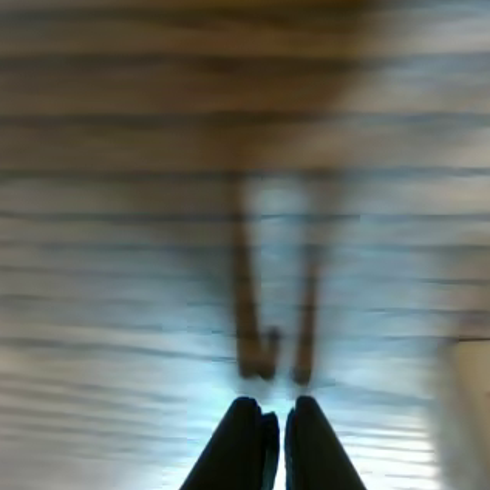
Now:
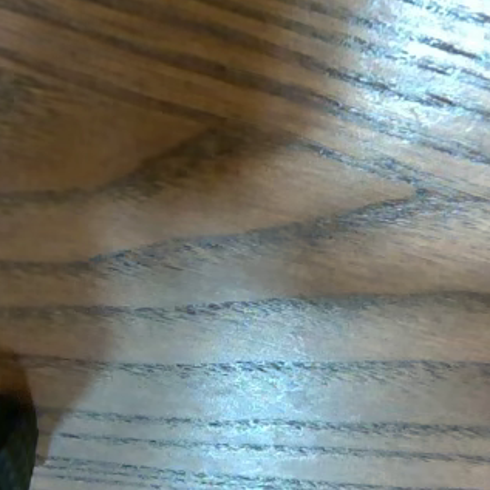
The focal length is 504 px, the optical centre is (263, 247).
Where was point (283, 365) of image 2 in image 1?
out of view
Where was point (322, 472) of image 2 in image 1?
out of view
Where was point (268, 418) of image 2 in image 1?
out of view
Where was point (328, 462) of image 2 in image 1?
out of view
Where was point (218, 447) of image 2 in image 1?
out of view
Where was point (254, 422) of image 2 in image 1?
out of view
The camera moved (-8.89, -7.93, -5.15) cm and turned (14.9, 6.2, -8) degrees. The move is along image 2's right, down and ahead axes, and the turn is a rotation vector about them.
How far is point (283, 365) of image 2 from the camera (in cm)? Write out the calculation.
Same point in image 1: out of view, so can't triangulate
Estimated depth ≈ 9.1 cm
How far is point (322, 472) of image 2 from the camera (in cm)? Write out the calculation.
Same point in image 1: out of view, so can't triangulate
Estimated depth ≈ 10.1 cm
